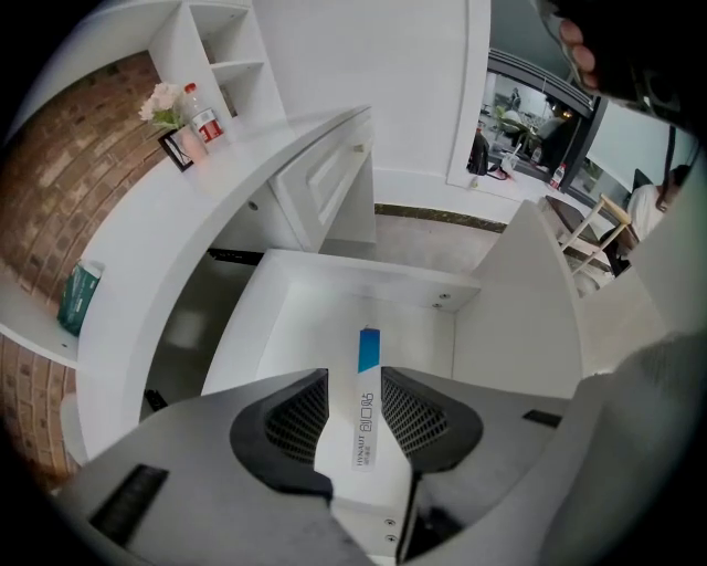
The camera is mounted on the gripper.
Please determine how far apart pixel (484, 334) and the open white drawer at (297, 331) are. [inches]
9.9 inches.
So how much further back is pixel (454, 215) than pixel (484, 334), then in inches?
34.1 inches.
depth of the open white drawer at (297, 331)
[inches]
9.7 inches.
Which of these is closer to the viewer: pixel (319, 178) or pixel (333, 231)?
Pixel (319, 178).
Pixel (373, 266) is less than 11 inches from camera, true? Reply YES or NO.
YES.
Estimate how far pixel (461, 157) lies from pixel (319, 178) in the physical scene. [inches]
37.5 inches.
